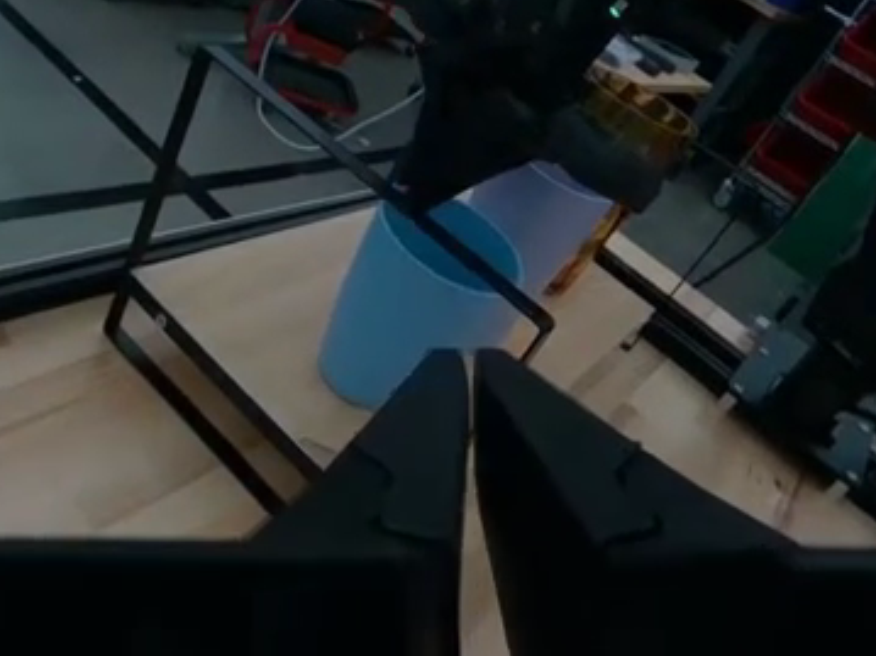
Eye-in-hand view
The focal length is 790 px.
forward gap from the gripper tips along the gripper's pointing direction to the blue cup at 420,306 = 9.2 in
